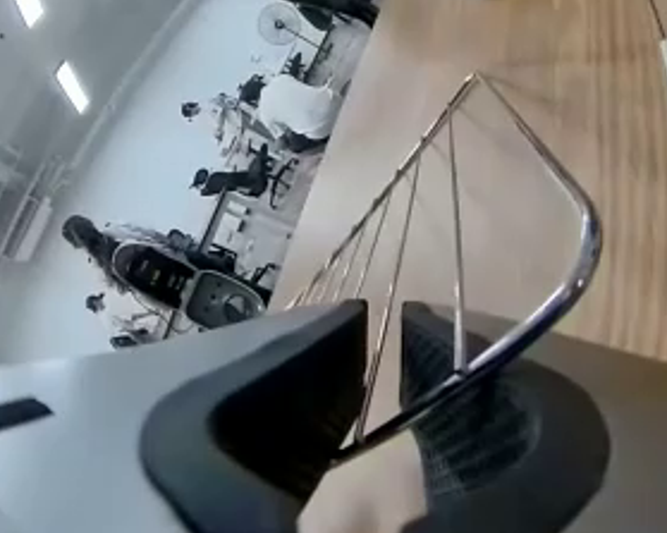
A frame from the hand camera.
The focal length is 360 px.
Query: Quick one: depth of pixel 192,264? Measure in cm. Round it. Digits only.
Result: 209
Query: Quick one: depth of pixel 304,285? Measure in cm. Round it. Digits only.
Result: 36
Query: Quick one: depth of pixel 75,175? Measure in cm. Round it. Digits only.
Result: 423
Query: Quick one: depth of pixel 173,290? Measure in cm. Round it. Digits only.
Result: 202
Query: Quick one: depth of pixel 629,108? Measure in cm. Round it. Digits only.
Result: 10
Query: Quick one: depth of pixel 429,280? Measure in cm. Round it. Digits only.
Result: 19
